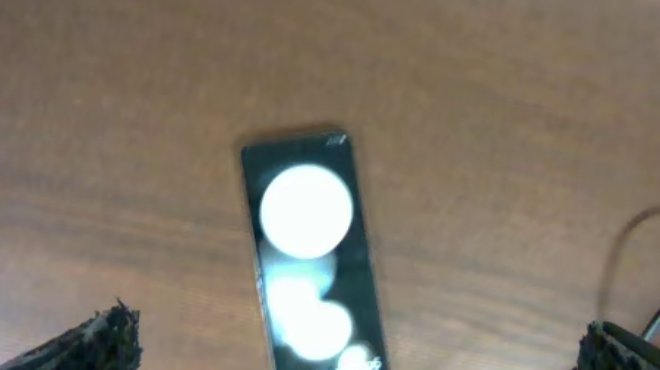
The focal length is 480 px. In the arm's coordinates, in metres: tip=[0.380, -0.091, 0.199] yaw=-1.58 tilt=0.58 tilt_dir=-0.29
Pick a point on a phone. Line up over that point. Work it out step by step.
Phone: pixel (316, 287)
Where the gripper would land: (307, 260)
Offset right in the picture ≈ 0.007 m
Offset up in the picture ≈ -0.017 m
Picture right, in the arm's axes = (cos(yaw), sin(yaw)) = (cos(-1.58), sin(-1.58)) = (-0.009, -1.000)
Picture up, in the arm's axes = (-sin(yaw), cos(yaw)) = (1.000, -0.009)
Move = offset right × picture right + offset up × picture up = 0.007 × (-0.009, -1.000) + (-0.017) × (1.000, -0.009) = (-0.017, -0.007) m
Target = tip + move = (0.380, -0.091) + (-0.017, -0.007) = (0.363, -0.098) m
Length of the move = √((-0.017)² + (-0.007)²) = 0.018 m
Lined up already (within 0.02 m)? 0.018 < 0.02, so yes
